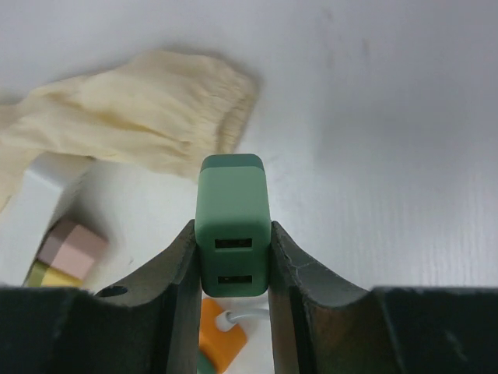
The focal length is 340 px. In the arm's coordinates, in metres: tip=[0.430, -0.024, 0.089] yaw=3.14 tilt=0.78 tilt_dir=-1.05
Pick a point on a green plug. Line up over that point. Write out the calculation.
Green plug: pixel (232, 216)
Going straight down, the gripper lands at: (289, 188)
Gap right in the image ≈ 0.014 m, ignoring height (the point only appears left of the landing spot because of the viewpoint)
Gap up in the image ≈ 0.015 m, ignoring height (the point only appears below the landing spot because of the viewpoint)
Image right, in the arm's axes = (cos(yaw), sin(yaw)) = (cos(3.14), sin(3.14)) = (-1.000, 0.002)
Image up, in the arm's axes = (-sin(yaw), cos(yaw)) = (-0.002, -1.000)
Move = gap right · image right + gap up · image up = 0.014 · (-1.000, 0.002) + 0.015 · (-0.002, -1.000) = (-0.014, -0.015) m
New position = tip + move = (0.430, -0.024) + (-0.014, -0.015) = (0.416, -0.039) m
Length of the move = √((-0.014)² + (-0.015)²) = 0.021 m
Lined up before the move (within 0.02 m)? 0.021 ≥ 0.02, so no
